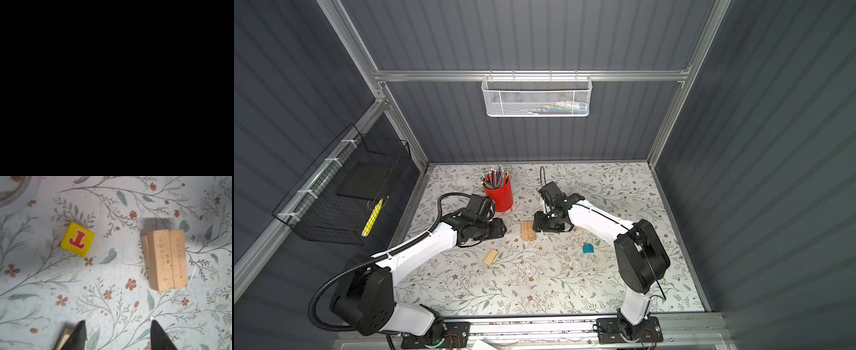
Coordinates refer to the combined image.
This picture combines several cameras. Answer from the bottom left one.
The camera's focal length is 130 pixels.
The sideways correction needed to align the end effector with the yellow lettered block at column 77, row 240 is 44 millimetres to the left.
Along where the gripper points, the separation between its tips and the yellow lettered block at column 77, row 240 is 80 millimetres.
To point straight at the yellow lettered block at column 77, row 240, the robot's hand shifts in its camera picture up.
